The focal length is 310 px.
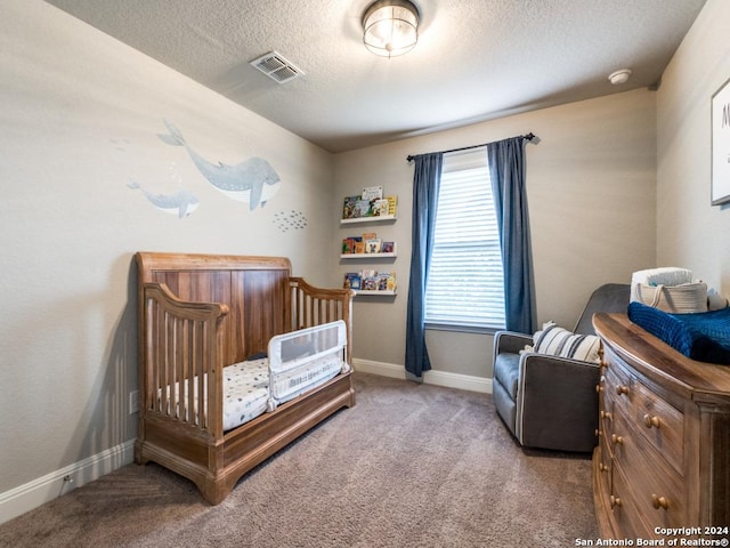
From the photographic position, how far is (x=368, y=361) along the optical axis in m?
3.43

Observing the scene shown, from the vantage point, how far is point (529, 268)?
8.55 ft

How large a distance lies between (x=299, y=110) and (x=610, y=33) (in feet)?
6.94

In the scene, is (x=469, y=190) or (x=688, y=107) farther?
(x=469, y=190)

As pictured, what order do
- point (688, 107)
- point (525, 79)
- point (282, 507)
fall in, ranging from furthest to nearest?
point (525, 79), point (688, 107), point (282, 507)

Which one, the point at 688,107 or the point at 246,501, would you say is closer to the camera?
the point at 246,501

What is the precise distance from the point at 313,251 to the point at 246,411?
197 cm

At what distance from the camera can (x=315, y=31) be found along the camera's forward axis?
5.76ft

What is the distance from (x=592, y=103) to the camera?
2449mm

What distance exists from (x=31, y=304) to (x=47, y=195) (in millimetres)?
535

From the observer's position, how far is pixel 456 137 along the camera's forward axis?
117 inches

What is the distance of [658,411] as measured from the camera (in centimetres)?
77

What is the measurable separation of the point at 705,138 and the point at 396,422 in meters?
2.41

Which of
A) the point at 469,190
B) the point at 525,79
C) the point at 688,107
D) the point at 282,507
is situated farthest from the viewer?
the point at 469,190

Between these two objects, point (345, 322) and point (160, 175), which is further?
point (345, 322)

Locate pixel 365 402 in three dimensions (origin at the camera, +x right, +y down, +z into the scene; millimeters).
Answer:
(5, 1077, 2639)

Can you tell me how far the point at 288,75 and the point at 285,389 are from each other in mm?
2070

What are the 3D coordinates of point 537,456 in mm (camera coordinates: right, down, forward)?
(1017, 1071, 1850)

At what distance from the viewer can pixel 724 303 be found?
137 cm

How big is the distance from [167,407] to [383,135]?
286 centimetres

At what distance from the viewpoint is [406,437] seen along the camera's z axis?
2.08m

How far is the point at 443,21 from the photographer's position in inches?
66.1

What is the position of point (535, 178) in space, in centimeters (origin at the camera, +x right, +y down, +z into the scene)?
(143, -80, 264)
